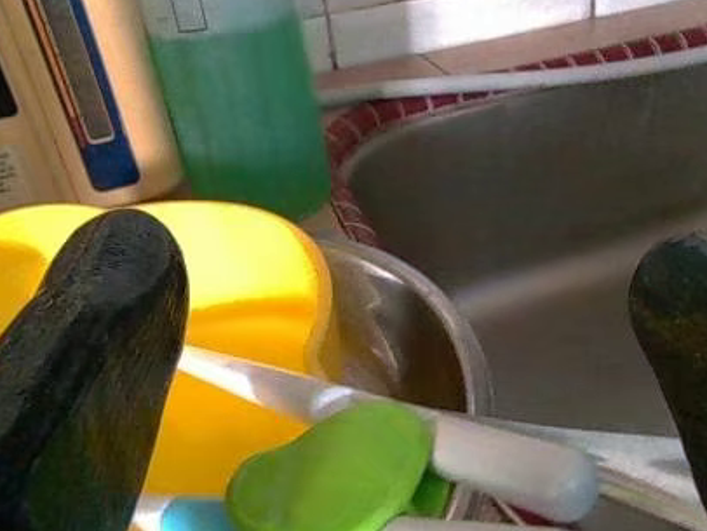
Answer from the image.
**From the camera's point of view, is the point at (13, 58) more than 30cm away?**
no

